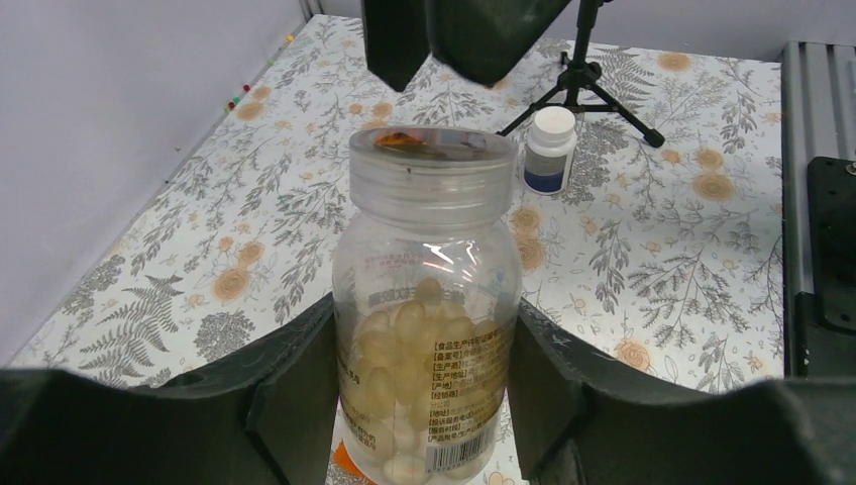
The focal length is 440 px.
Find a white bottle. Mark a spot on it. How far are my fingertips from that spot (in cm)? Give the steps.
Where the fingertips would meet: pixel (423, 302), depth ~ 14.9 cm
White bottle: pixel (551, 141), depth ~ 42.4 cm
Ahead = object depth - fingertip depth = 42.4 - 14.9 = 27.5 cm
Right of the fingertips ~ 12.1 cm
Down from the fingertips ~ -12.1 cm
Total distance = sqrt(ahead**2 + right**2 + down**2) = sqrt(27.5**2 + 12.1**2 + (-12.1)**2) = 32.4 cm
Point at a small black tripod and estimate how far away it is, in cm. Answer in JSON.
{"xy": [580, 75], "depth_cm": 48.8}
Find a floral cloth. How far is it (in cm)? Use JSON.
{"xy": [649, 247], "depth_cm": 43.4}
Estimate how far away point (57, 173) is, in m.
0.472
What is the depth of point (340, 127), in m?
0.588
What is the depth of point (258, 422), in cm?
6.9
